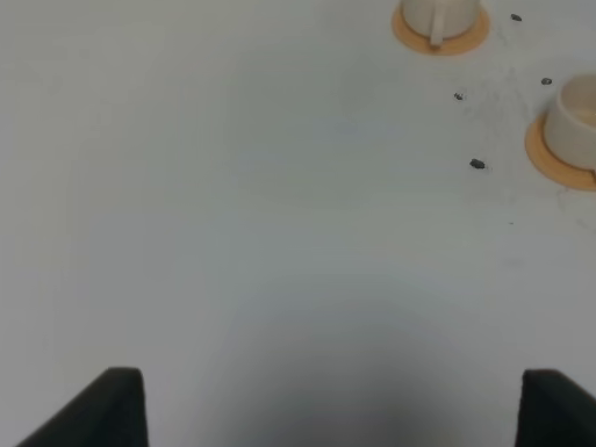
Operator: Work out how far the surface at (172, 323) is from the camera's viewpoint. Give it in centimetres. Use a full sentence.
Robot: The picture puts the surface at (172, 323) at a depth of 38.5 centimeters.
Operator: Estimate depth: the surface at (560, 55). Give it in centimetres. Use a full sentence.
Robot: Looking through the camera, the surface at (560, 55) is about 50.0 centimeters away.
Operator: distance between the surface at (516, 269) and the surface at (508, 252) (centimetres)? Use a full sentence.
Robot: From the surface at (516, 269) to the surface at (508, 252) it is 1.2 centimeters.
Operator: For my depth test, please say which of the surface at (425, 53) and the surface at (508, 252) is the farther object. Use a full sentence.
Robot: As for the surface at (425, 53) and the surface at (508, 252), the farther away is the surface at (425, 53).
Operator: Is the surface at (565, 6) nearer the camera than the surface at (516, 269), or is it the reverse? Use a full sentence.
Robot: Of the surface at (516, 269) and the surface at (565, 6), the one nearer the lens is the surface at (516, 269).
